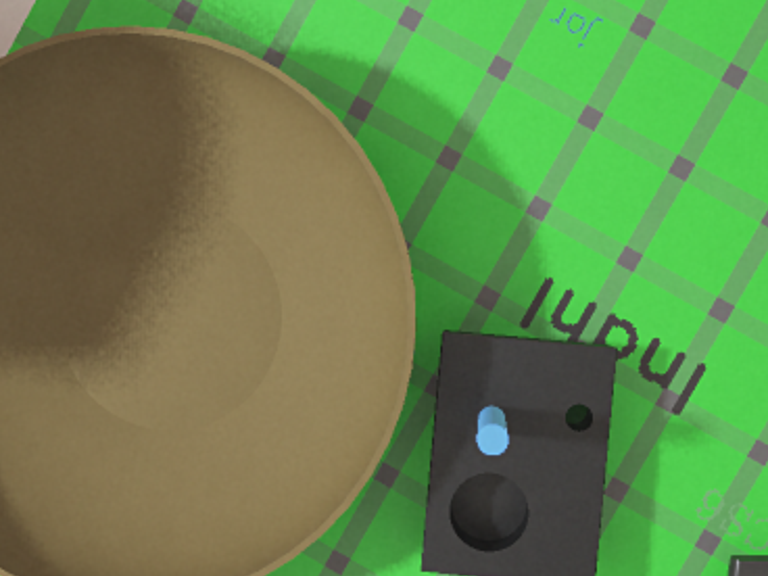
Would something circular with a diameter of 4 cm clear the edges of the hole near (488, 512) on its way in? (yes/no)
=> no
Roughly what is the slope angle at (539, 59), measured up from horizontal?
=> 0°
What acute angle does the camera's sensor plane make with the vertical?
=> 84°
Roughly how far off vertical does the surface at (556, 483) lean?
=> 90°
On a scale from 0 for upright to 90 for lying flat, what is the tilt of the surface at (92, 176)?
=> 68°
